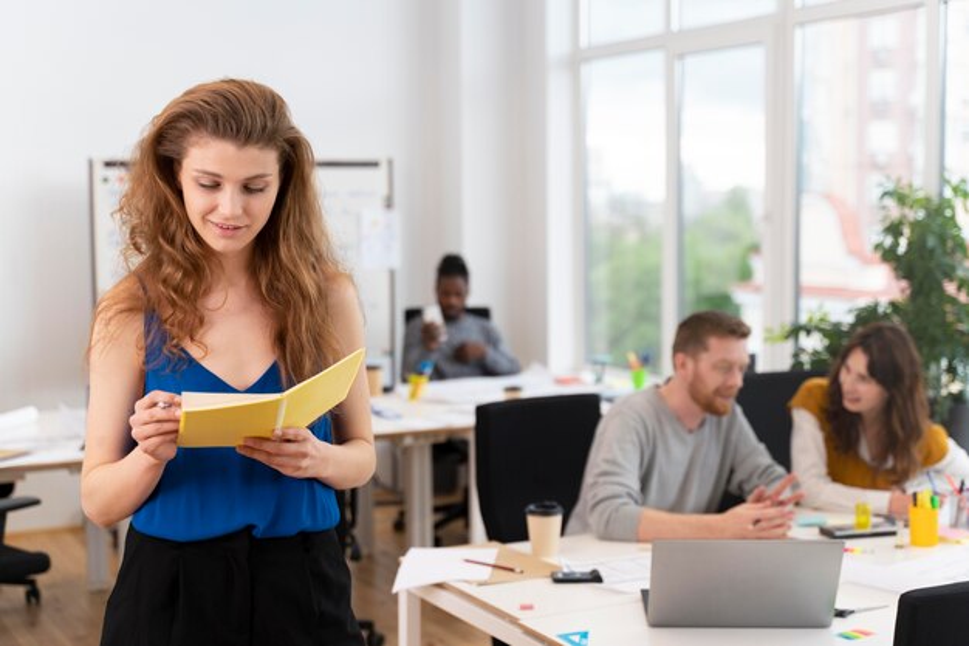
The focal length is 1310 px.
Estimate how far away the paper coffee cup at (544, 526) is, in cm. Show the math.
Edge pixels: (544, 500), (544, 558)
Actual size ~ 12.9 cm
Apparent size = 558 - 500 = 58 px
Depth = focal length * actual size / apparent size = 1310 * 12.9 / 58 = 291.4 cm
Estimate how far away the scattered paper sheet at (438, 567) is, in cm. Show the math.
Edge pixels: (396, 572), (496, 557)
Actual size ~ 21.5 cm
Apparent size = sqrt((496 - 396)**2 + (572 - 557)**2) = 101 px
Depth = focal length * actual size / apparent size = 1310 * 21.5 / 101 = 278.9 cm
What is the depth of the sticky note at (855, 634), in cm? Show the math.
Edge pixels: (836, 634), (874, 634)
Actual size ~ 7.0 cm
Apparent size = 874 - 836 = 38 px
Depth = focal length * actual size / apparent size = 1310 * 7.0 / 38 = 241.3 cm
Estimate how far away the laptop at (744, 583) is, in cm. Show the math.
Edge pixels: (649, 583), (839, 583)
Actual size ~ 34.4 cm
Apparent size = 839 - 649 = 190 px
Depth = focal length * actual size / apparent size = 1310 * 34.4 / 190 = 237.2 cm
